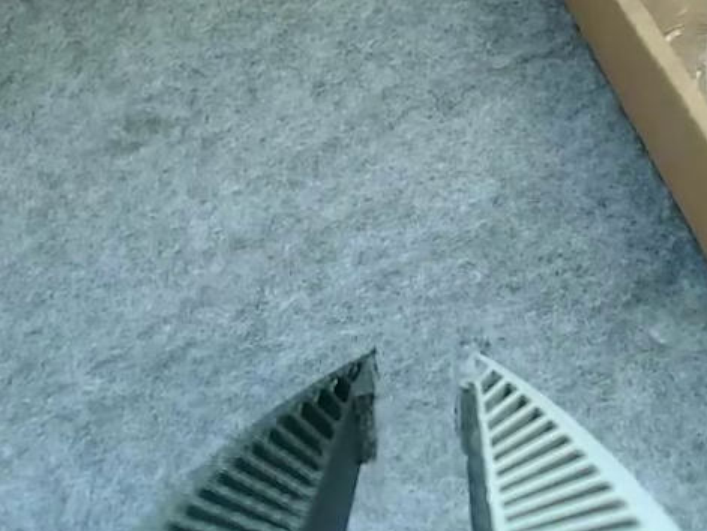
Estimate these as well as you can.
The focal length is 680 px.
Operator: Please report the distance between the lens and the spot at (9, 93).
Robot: 0.284 meters.
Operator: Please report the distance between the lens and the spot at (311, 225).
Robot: 0.227 meters.
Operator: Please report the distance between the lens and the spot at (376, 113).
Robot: 0.237 meters.
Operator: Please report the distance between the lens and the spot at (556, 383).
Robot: 0.188 meters.
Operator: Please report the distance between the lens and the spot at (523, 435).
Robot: 0.103 meters.
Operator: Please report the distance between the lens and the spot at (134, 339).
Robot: 0.227 meters.
